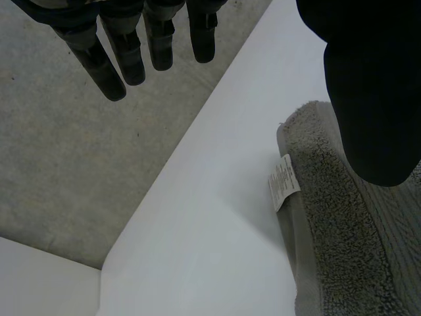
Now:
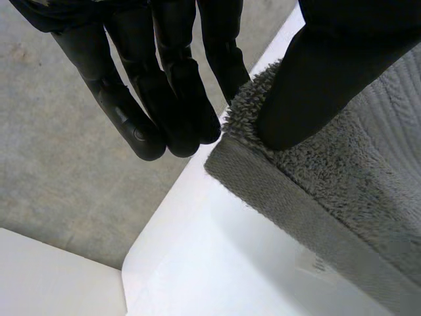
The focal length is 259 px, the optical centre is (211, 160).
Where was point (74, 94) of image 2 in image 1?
[47, 105]
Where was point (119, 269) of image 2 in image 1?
[99, 269]
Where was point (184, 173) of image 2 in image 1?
[159, 176]
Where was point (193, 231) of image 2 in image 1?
[156, 233]
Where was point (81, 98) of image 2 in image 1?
[54, 108]
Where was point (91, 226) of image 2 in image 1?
[72, 229]
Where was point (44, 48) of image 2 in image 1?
[15, 63]
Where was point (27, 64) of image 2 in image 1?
[1, 79]
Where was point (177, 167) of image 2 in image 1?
[154, 170]
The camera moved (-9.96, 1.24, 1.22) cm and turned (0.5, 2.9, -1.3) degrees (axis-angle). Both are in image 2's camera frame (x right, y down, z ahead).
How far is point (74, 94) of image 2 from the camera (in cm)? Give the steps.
Match in image 1: (47, 105)
Lens distortion: small
Without the rotation = (47, 105) rotated by (-0.5, -2.9, 1.3) degrees = (30, 102)
Parallax in x = 30 - 74 = -44 px
Pixels from centre = 30 - 211 = -181 px
Depth = (focal length * move right - pixels from centre * move ahead) / parallax = (259 * (-9.96) - (-181) * 1.22) / (-44) = (-2579.64 - (-220.82)) / (-44) = -2358.82 / (-44) = 53.6 cm
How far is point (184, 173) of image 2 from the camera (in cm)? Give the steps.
Match in image 1: (159, 176)
Lens distortion: small
Without the rotation = (159, 176) rotated by (-0.5, -2.9, 1.3) degrees = (145, 177)
Parallax in x = 145 - 184 = -39 px
Pixels from centre = 145 - 211 = -66 px
Depth = (focal length * move right - pixels from centre * move ahead) / parallax = (259 * (-9.96) - (-66) * 1.22) / (-39) = (-2579.64 - (-80.52)) / (-39) = -2499.12 / (-39) = 64.1 cm
